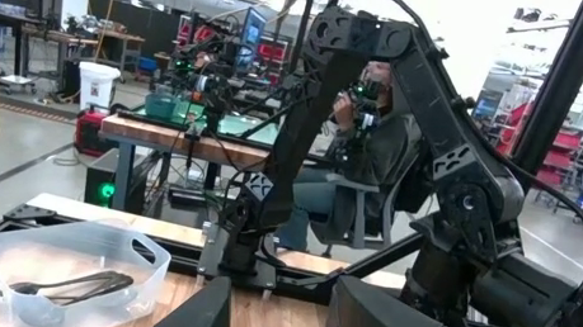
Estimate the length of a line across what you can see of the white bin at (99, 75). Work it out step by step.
Actual span: about 35.3 cm
Opposite edges: (81, 86), (113, 86)
Span in the image = 113 - 81 = 32 px
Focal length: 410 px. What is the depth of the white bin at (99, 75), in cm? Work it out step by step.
Depth = focal length * actual span / span in the image = 410 * 35.3 / 32 = 452.3 cm
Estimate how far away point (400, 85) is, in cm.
43.7
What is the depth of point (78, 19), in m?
4.793
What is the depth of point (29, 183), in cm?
293.6
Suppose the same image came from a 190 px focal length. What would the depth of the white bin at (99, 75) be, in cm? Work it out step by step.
Depth = focal length * actual span / span in the image = 190 * 35.3 / 32 = 209.6 cm
